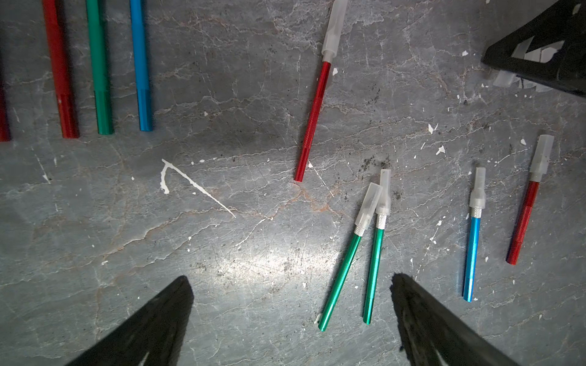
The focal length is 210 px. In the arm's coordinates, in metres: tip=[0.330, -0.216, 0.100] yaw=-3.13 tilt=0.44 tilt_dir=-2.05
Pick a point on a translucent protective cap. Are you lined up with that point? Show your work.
Translucent protective cap: at (332, 37)
Where the gripper would land: (271, 228)
Gap right in the picture ≈ 0.049 m
Gap up in the picture ≈ 0.146 m
Picture right, in the arm's axes = (cos(yaw), sin(yaw)) = (cos(-3.13), sin(-3.13)) = (-1.000, -0.012)
Picture up, in the arm's axes = (-sin(yaw), cos(yaw)) = (0.012, -1.000)
Move = gap right · picture right + gap up · picture up = 0.049 · (-1.000, -0.012) + 0.146 · (0.012, -1.000) = (-0.047, -0.147) m
Target = tip + move = (0.330, -0.216) + (-0.047, -0.147) = (0.283, -0.363) m
Length of the move = √((-0.047)² + (-0.147)²) = 0.154 m
Lined up (within 0.02 m)? 0.154 ≥ 0.02, so no
